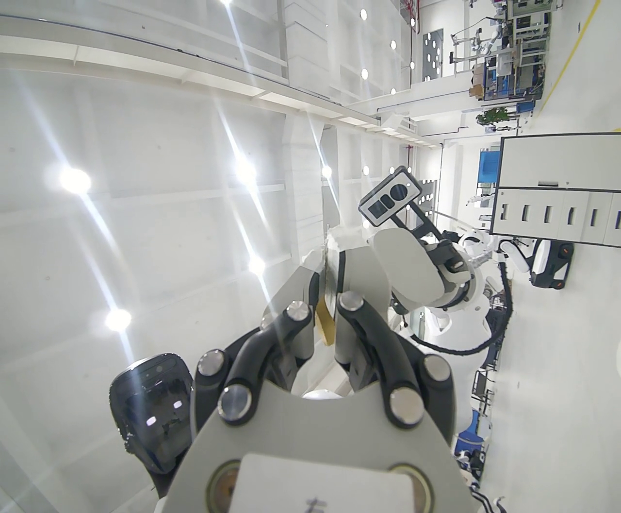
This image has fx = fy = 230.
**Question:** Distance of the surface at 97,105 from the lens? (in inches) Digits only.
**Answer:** 75

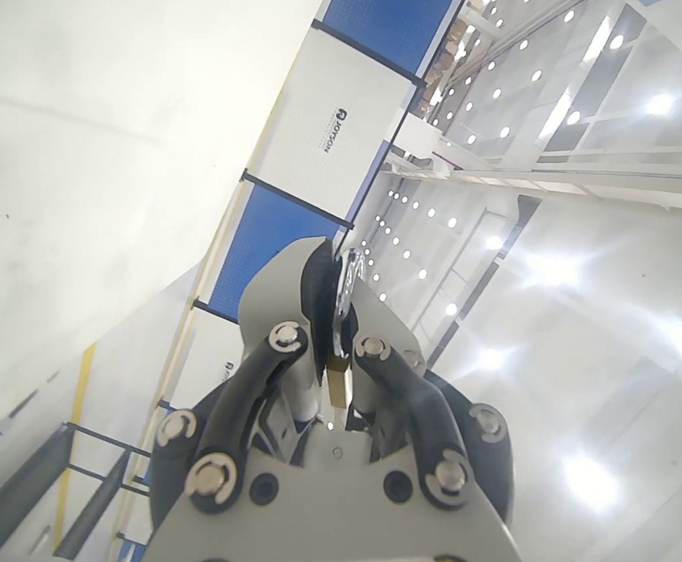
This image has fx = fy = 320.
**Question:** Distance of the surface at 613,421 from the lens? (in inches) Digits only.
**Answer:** 163

